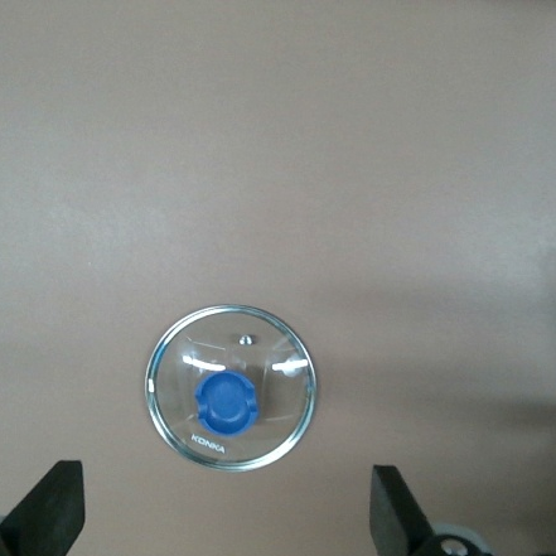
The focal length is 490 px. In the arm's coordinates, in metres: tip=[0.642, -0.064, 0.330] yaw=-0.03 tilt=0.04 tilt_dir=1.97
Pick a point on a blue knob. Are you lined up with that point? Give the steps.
Blue knob: pixel (225, 393)
Spot straight below the gripper: (254, 351)
Offset right in the image ≈ -0.026 m
Offset up in the image ≈ -0.032 m
Image right, in the arm's axes = (cos(yaw), sin(yaw)) = (cos(-0.03), sin(-0.03)) = (1.000, -0.030)
Image up, in the arm's axes = (-sin(yaw), cos(yaw)) = (0.030, 1.000)
Move = offset right × image right + offset up × image up = -0.026 × (1.000, -0.030) + (-0.032) × (0.030, 1.000) = (-0.027, -0.031) m
Goal = tip + move = (0.642, -0.064) + (-0.027, -0.031) = (0.615, -0.095) m
Distance to move = √((-0.027)² + (-0.031)²) = 0.041 m
Lined up (within 0.02 m)? 0.041 ≥ 0.02, so no
